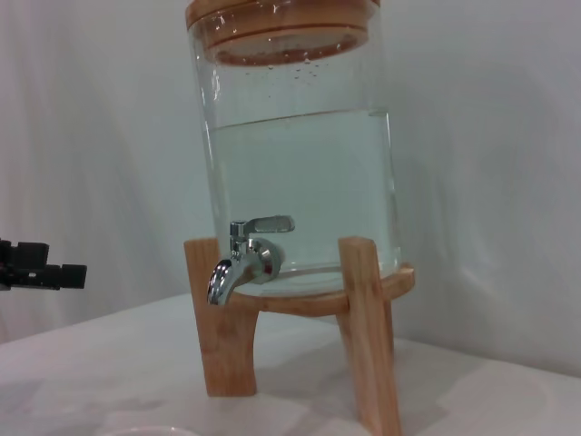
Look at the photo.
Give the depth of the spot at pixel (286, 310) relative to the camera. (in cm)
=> The depth is 40.1 centimetres.
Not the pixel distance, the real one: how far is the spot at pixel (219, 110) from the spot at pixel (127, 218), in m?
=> My estimate is 0.653 metres.
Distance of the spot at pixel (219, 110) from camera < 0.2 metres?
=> No
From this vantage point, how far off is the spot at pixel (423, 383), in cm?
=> Looks like 47.4 centimetres.
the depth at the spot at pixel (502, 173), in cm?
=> 47.3 centimetres.
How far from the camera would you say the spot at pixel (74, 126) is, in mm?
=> 1102 millimetres from the camera.
